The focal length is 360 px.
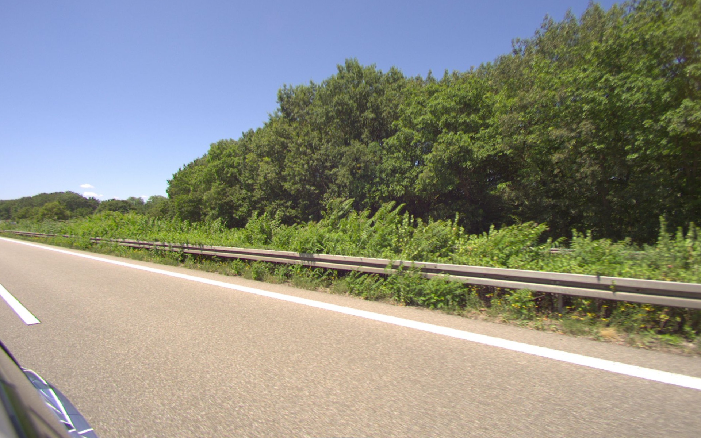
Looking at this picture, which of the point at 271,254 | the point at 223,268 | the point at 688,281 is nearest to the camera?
the point at 688,281

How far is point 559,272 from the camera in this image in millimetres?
5274

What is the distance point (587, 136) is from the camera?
2599 cm

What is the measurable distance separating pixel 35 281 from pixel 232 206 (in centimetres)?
5985

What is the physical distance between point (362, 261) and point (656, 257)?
488 cm

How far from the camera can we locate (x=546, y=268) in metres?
5.58

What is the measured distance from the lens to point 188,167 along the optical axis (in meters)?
80.0

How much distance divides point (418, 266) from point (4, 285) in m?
9.83

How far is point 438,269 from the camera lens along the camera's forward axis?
6668 mm

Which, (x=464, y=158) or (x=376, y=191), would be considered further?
(x=376, y=191)

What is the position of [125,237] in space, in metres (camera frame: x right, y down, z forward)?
(-10.52, 0.93, 17.45)

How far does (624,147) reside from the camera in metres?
23.1

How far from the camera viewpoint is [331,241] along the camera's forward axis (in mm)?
8860

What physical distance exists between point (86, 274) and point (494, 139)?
1118 inches

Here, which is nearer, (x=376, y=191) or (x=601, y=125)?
(x=601, y=125)

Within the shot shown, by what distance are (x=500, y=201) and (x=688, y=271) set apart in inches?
1091

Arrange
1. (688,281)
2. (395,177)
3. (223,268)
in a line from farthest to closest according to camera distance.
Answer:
(395,177) → (223,268) → (688,281)

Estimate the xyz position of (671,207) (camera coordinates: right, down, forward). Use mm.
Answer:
(20322, -633, 22677)

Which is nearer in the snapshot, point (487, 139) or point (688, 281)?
point (688, 281)

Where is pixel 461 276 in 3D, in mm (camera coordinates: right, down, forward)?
(1991, 968, 6231)

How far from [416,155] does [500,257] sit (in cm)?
2805

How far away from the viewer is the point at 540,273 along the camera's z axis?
547 cm

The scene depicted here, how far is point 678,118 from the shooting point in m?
17.9
